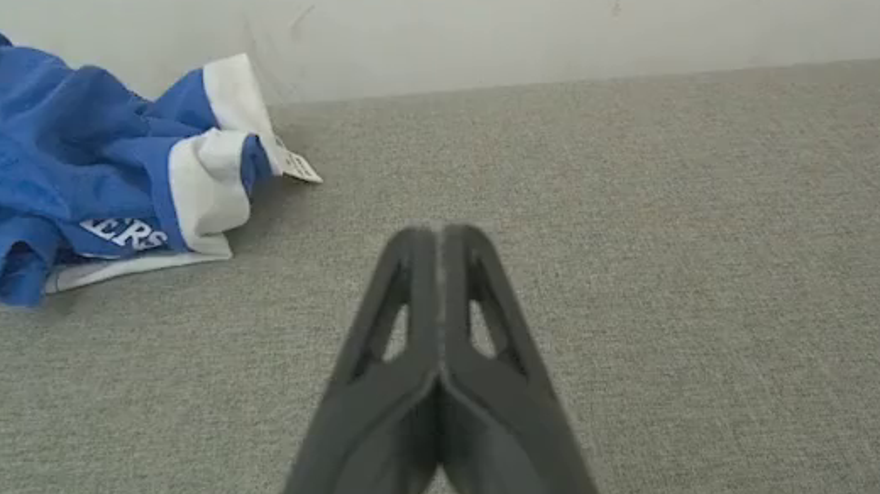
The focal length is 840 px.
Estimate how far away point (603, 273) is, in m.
0.319
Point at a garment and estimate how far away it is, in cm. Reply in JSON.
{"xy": [60, 164], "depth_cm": 31.1}
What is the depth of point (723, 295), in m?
0.305
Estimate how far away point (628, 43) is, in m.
0.625
